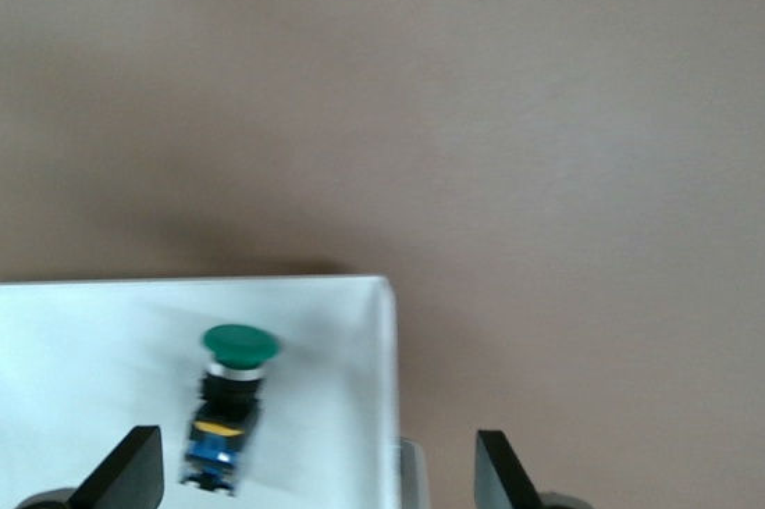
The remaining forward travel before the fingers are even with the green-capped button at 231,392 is 112 mm.
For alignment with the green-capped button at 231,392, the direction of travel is left.
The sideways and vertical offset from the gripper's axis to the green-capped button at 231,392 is 54 mm left and 28 mm down.
